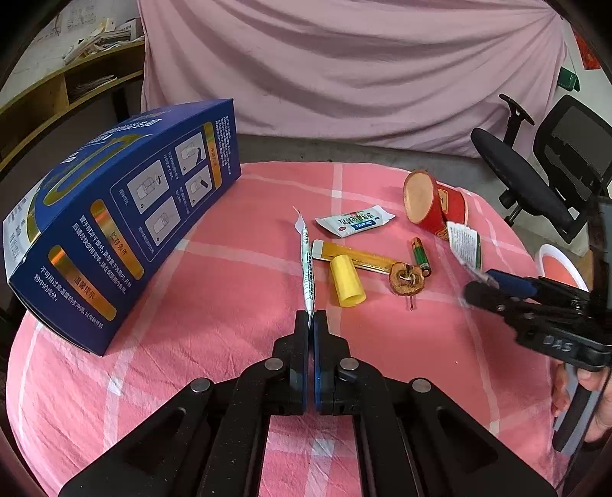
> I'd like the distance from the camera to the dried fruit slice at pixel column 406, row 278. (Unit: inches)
Approx. 5.8 in.
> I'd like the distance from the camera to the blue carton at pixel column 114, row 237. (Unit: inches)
Approx. 3.4 in.
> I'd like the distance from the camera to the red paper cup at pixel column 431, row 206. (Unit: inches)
Approx. 6.8 in.
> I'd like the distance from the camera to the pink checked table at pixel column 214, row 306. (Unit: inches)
Approx. 4.5 in.
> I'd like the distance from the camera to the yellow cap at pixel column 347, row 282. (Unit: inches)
Approx. 5.3 in.
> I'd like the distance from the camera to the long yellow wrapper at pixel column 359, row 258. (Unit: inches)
Approx. 6.1 in.
